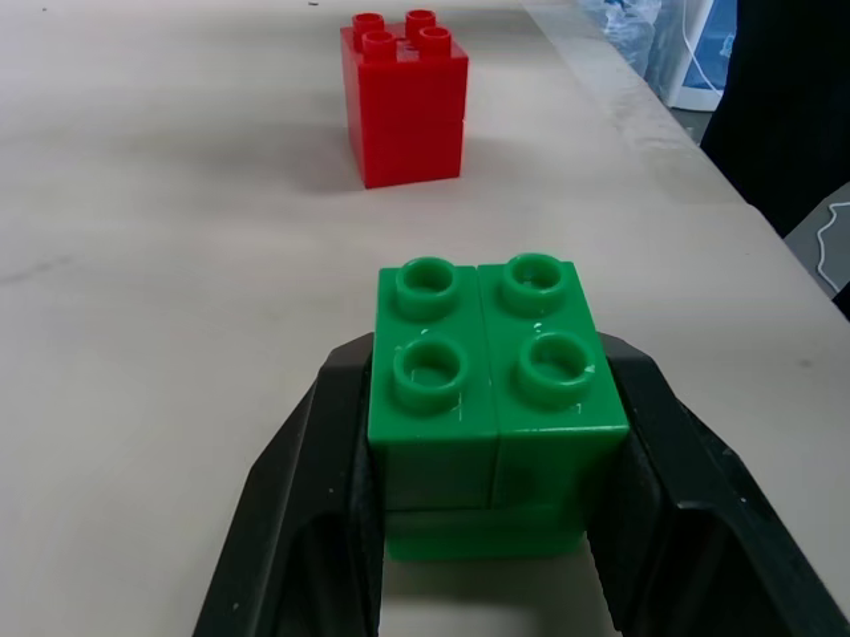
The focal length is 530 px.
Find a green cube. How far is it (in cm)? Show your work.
Location: (498, 382)
Opposite edges: (367, 408), (621, 403)
Apparent size = √((621 - 367)² + (408 - 403)²) = 254 px
Physical size ≈ 3.4 cm
Distance from the camera = focal length · physical size / apparent size = 530 · 3.4 / 254 = 7.1 cm
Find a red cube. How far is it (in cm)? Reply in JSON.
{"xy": [403, 96], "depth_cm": 14.6}
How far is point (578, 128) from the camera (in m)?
0.195
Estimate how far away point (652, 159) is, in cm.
18.2
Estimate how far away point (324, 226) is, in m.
0.150
